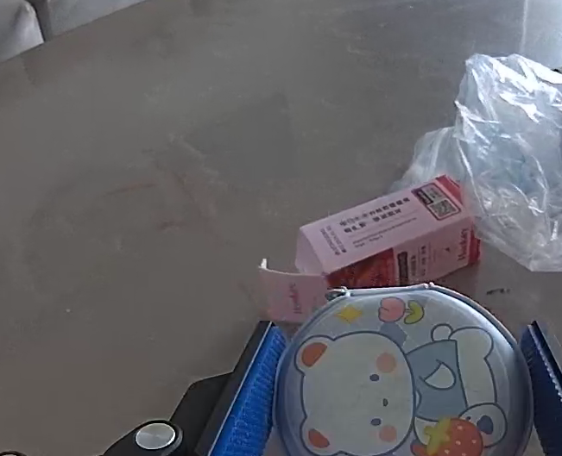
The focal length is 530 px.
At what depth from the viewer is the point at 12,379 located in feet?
0.671

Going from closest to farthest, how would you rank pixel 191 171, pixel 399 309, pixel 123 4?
pixel 399 309 → pixel 191 171 → pixel 123 4

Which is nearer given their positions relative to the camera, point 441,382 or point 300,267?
point 441,382

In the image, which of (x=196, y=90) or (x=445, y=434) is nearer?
(x=445, y=434)

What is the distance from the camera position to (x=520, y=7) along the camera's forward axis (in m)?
0.419

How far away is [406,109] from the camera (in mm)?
306

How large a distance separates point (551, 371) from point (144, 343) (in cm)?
16.2

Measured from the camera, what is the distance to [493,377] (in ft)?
0.320

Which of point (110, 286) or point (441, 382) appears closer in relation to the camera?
point (441, 382)

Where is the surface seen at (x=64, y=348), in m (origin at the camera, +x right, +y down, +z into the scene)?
(-0.096, 0.051, 0.213)

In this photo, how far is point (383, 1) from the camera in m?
0.466

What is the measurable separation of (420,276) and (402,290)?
0.089m

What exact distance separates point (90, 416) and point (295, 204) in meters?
0.137

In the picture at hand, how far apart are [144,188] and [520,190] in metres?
0.203

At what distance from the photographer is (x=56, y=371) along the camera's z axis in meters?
0.204

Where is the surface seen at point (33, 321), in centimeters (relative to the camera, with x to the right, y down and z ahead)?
(-11.9, 4.3, 22.9)

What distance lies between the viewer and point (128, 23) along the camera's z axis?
1.755 ft

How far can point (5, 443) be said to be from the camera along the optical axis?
0.594 feet

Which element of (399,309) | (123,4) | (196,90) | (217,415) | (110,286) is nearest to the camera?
(217,415)

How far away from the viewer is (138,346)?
0.208m

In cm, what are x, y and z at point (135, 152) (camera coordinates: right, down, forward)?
(-9.2, -4.6, 32.2)

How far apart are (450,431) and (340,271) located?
0.303 ft

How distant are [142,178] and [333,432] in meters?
0.228
